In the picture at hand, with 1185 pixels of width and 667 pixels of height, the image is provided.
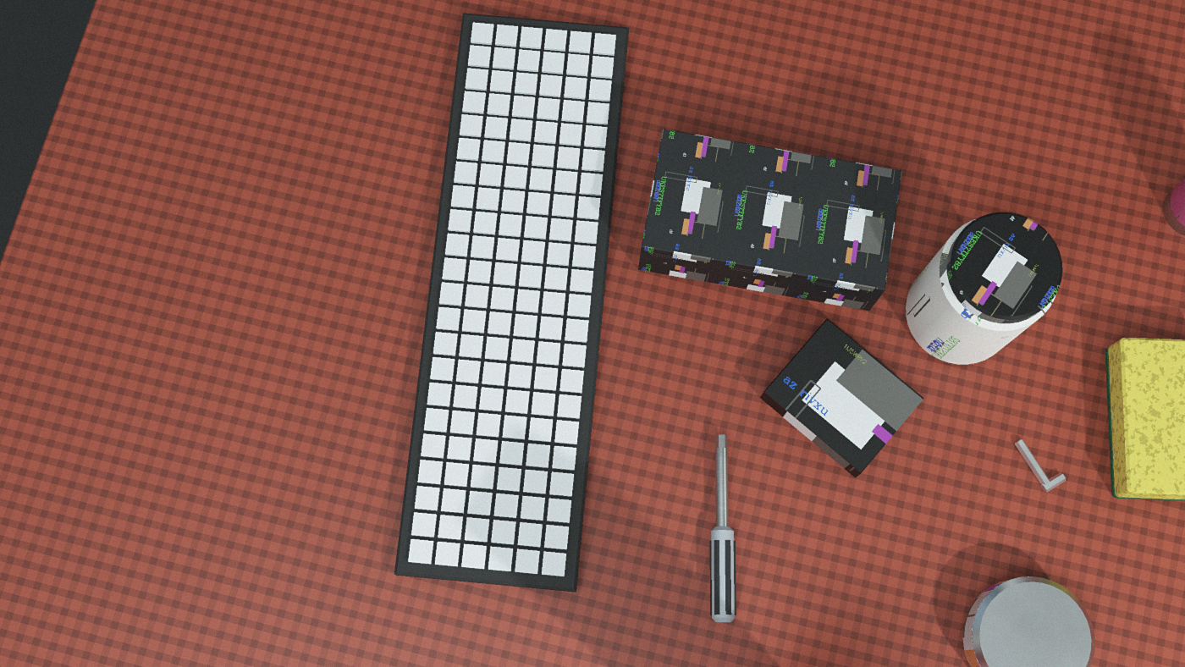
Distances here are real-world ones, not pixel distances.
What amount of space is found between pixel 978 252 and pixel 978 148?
0.187m

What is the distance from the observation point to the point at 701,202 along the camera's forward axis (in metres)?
1.058

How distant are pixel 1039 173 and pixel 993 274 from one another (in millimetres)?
195

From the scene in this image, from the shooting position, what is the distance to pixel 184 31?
115.3 cm

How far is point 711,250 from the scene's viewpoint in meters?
1.049

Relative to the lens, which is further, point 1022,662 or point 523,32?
point 523,32

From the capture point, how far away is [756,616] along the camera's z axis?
3.449 ft

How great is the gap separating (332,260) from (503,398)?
17.1 cm

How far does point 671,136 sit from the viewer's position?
1.069 metres

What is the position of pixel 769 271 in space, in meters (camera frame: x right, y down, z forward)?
(0.127, -0.044, 1.051)

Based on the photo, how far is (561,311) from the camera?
1.085 meters

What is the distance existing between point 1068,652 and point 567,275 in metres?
0.442

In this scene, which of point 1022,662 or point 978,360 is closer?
point 1022,662

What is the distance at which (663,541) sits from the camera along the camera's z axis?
1.063 meters

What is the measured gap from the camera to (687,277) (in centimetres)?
110.4

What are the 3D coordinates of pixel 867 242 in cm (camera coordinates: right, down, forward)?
(19.6, -6.5, 105.1)
